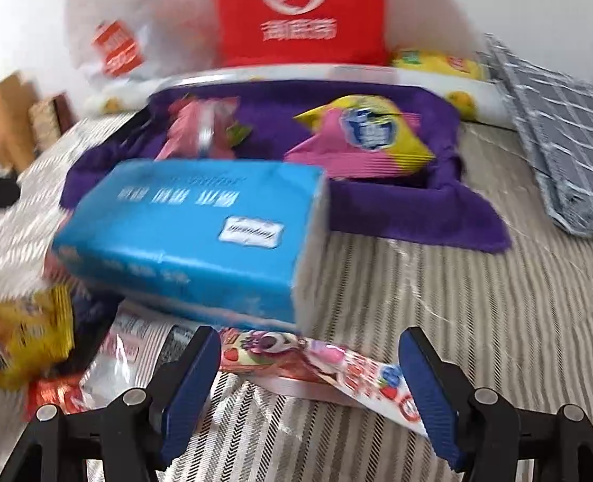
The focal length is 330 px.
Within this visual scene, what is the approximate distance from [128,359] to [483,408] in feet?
0.494

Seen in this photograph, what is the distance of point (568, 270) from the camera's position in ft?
0.580

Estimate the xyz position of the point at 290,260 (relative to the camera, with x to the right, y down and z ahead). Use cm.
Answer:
(-0.2, 0.8, 13.3)

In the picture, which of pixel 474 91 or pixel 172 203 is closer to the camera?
pixel 172 203

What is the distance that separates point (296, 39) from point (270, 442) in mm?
431

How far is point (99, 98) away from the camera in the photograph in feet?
1.410

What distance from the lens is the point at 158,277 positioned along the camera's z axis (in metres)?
0.146

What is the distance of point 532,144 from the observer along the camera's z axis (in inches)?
9.57

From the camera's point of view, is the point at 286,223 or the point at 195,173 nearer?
the point at 286,223

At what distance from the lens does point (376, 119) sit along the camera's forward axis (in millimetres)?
198

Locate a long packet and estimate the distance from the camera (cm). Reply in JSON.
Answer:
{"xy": [315, 364], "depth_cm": 13.5}

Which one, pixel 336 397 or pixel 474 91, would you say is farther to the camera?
pixel 474 91

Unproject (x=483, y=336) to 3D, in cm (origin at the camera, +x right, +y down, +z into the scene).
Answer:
(10.4, 5.3, 15.5)

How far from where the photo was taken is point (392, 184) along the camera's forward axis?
0.211 m

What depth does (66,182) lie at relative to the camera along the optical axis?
0.255m

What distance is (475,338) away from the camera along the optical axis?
155mm

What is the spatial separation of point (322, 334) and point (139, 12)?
471 millimetres

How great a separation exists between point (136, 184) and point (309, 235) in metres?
0.111
